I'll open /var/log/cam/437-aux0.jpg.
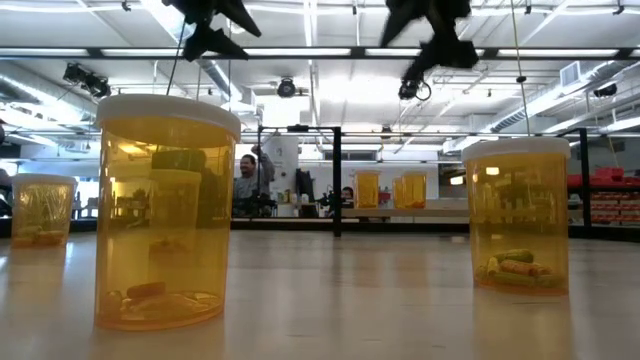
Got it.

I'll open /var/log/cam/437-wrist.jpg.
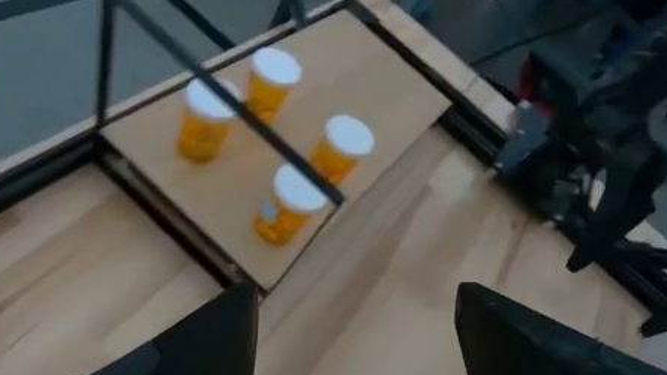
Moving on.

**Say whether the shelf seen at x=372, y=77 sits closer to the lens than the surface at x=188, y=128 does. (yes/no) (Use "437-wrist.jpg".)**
no

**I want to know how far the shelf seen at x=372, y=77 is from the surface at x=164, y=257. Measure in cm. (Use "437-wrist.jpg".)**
approx. 34.5 cm

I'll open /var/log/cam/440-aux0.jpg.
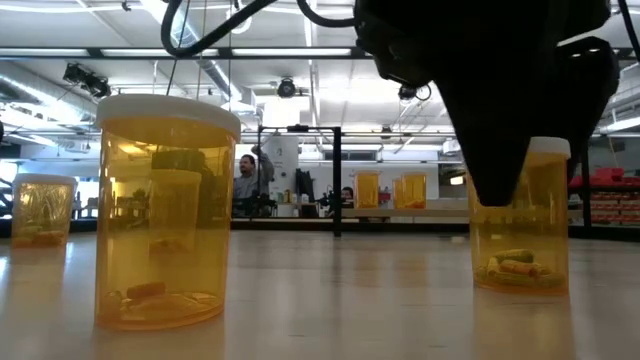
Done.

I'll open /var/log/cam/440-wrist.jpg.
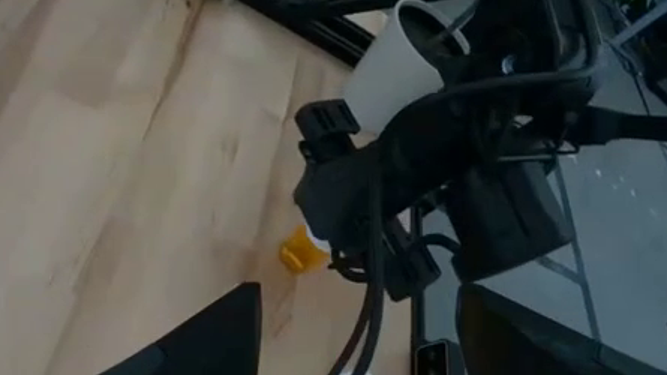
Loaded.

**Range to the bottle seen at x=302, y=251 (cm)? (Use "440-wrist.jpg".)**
approx. 48.1 cm

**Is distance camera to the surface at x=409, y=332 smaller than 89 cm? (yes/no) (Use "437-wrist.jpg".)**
yes

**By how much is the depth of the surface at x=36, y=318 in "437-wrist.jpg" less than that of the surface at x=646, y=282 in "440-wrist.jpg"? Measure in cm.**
247.1 cm

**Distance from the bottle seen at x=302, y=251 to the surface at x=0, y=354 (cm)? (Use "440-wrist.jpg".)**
approx. 26.2 cm

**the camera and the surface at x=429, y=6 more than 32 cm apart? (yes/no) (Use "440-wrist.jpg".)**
yes

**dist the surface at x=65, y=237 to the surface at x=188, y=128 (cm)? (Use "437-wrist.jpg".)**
approx. 13.4 cm

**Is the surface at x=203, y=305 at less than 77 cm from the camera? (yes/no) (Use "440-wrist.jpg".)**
yes

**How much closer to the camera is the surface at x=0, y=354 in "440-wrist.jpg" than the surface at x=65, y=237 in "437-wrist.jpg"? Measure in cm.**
6.8 cm

